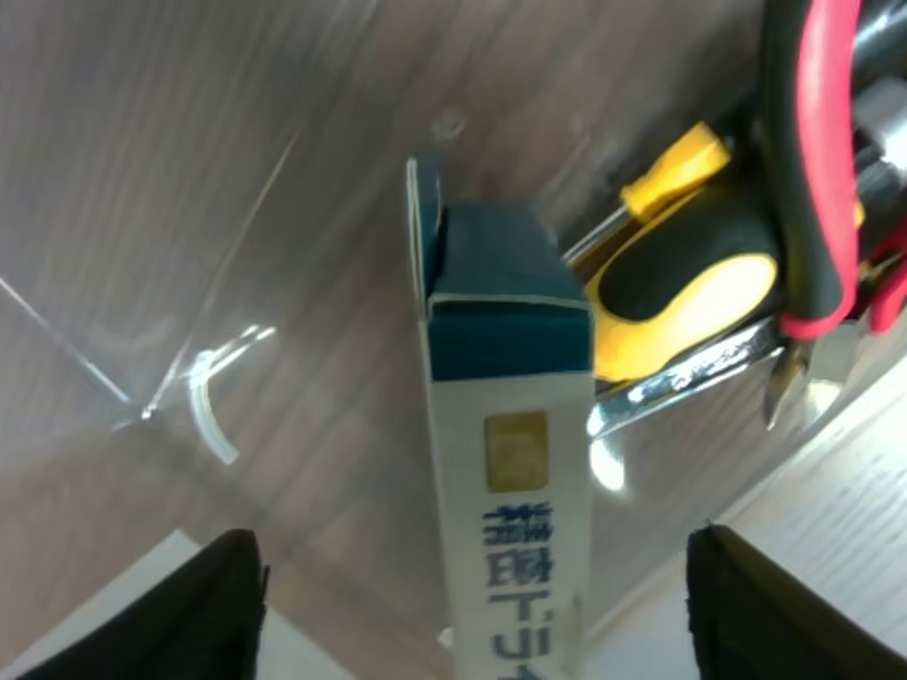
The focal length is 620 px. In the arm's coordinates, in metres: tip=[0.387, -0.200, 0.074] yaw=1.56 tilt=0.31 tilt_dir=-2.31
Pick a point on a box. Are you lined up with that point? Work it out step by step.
Box: pixel (503, 310)
Where the gripper would land: (566, 388)
Gap right in the image ≈ 0.004 m
Gap up in the image ≈ 0.041 m
Image right, in the arm's axes = (cos(yaw), sin(yaw)) = (cos(1.56), sin(1.56)) = (0.011, 1.000)
Image up, in the arm's axes = (-sin(yaw), cos(yaw)) = (-1.000, 0.011)
Move = gap right × image right + gap up × image up = 0.004 × (0.011, 1.000) + 0.041 × (-1.000, 0.011) = (-0.041, 0.004) m
Target = tip + move = (0.387, -0.200) + (-0.041, 0.004) = (0.346, -0.196) m
Length of the move = √((-0.041)² + 0.004²) = 0.041 m
Lined up (within 0.02 m)? 0.041 ≥ 0.02, so no
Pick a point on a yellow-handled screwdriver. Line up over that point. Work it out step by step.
Yellow-handled screwdriver: pixel (696, 157)
Where the gripper would land: (566, 388)
Gap right in the image ≈ 0.029 m
Gap up in the image ≈ 0.061 m
Image right, in the arm's axes = (cos(yaw), sin(yaw)) = (cos(1.56), sin(1.56)) = (0.011, 1.000)
Image up, in the arm's axes = (-sin(yaw), cos(yaw)) = (-1.000, 0.011)
Move = gap right × image right + gap up × image up = 0.029 × (0.011, 1.000) + 0.061 × (-1.000, 0.011) = (-0.061, 0.030) m
Target = tip + move = (0.387, -0.200) + (-0.061, 0.030) = (0.326, -0.170) m
Length of the move = √((-0.061)² + 0.030²) = 0.068 m
Lined up before moving (within 0.02 m)? 0.068 ≥ 0.02, so no
